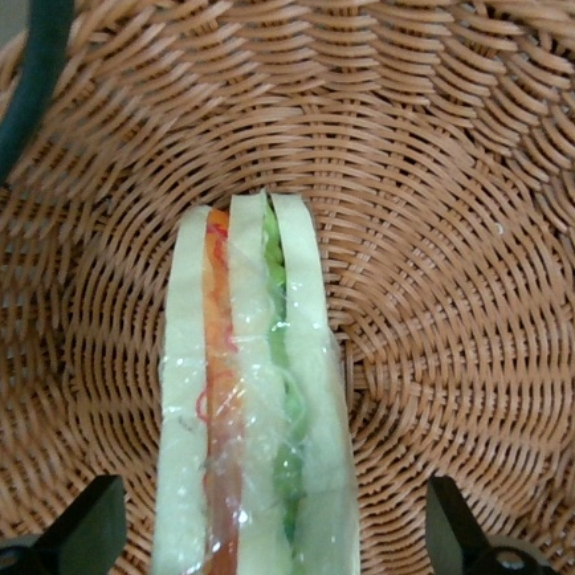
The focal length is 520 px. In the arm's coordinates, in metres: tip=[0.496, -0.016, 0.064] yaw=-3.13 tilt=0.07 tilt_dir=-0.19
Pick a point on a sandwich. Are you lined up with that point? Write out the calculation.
Sandwich: pixel (251, 432)
Where the gripper would land: (279, 484)
Offset right in the image ~ -0.003 m
Offset up in the image ~ 0.028 m
Image right, in the arm's axes = (cos(yaw), sin(yaw)) = (cos(-3.13), sin(-3.13)) = (-1.000, -0.012)
Image up, in the arm's axes = (-sin(yaw), cos(yaw)) = (0.012, -1.000)
Move = offset right * image right + offset up * image up = -0.003 * (-1.000, -0.012) + 0.028 * (0.012, -1.000) = (0.003, -0.028) m
Target = tip + move = (0.496, -0.016) + (0.003, -0.028) = (0.499, -0.044) m
Distance to move = sqrt(0.003**2 + (-0.028)**2) = 0.028 m
Lined up (within 0.02 m)? 0.028 >= 0.02, so no
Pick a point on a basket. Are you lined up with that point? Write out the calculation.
Basket: pixel (526, 260)
Where the gripper would land: (279, 484)
Offset right in the image ~ 0.090 m
Offset up in the image ~ 0.068 m
Image right, in the arm's axes = (cos(yaw), sin(yaw)) = (cos(-3.13), sin(-3.13)) = (-1.000, -0.012)
Image up, in the arm's axes = (-sin(yaw), cos(yaw)) = (0.012, -1.000)
Move = offset right * image right + offset up * image up = 0.090 * (-1.000, -0.012) + 0.068 * (0.012, -1.000) = (-0.089, -0.069) m
Target = tip + move = (0.496, -0.016) + (-0.089, -0.069) = (0.407, -0.085) m
Distance to move = sqrt((-0.089)**2 + (-0.069)**2) = 0.113 m
Lined up (within 0.02 m)? 0.113 >= 0.02, so no
